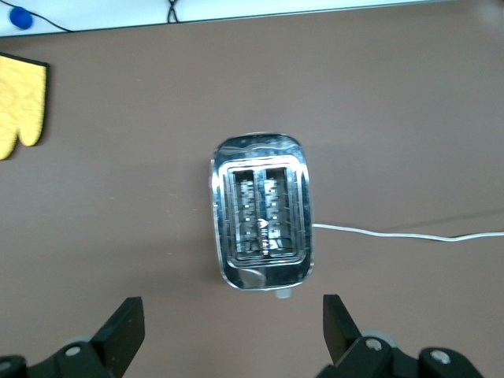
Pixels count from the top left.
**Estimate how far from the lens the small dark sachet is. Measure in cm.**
This photo doesn't show any small dark sachet.

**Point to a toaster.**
(262, 211)

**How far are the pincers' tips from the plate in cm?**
I can't see the plate here.

